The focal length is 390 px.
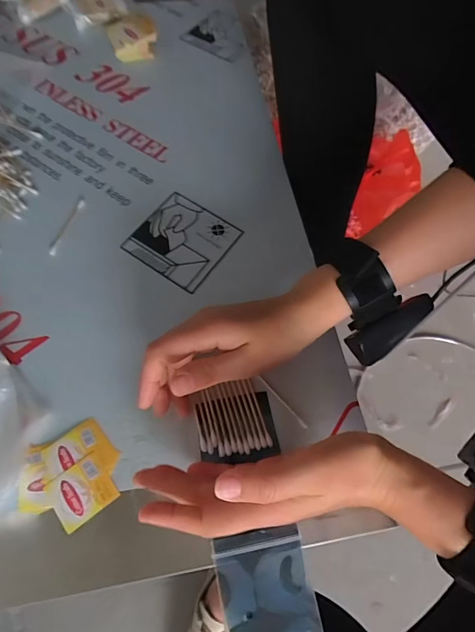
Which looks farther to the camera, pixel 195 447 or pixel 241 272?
pixel 241 272

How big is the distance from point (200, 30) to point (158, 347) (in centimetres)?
52.9

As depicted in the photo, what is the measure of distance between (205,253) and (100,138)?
8.16 inches

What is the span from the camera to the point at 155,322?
35.9cm

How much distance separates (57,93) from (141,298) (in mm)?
328

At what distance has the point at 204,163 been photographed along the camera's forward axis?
0.449 m

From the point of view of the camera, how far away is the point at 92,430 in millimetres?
311

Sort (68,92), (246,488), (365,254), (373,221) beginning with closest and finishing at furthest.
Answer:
(246,488), (365,254), (68,92), (373,221)

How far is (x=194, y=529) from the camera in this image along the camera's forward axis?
23.4 centimetres

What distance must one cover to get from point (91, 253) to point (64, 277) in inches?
1.37

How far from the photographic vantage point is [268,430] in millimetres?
311

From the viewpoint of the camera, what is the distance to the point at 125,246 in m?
0.390

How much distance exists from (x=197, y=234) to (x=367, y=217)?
1.481 feet

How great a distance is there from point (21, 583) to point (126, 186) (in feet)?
1.189

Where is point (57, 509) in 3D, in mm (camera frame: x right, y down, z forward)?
(-132, 142, 286)

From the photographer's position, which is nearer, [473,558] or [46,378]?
[473,558]

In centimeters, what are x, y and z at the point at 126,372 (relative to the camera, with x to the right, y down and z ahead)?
(-9.6, 4.9, 33.8)

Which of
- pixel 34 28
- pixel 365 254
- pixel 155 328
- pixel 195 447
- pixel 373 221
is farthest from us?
pixel 373 221

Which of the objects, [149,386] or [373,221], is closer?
[149,386]

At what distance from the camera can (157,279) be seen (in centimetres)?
37.2

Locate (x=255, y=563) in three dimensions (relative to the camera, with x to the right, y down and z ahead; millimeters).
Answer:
(12, 172, 271)

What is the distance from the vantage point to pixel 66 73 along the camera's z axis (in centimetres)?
51.1

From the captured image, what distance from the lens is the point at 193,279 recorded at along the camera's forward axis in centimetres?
37.2
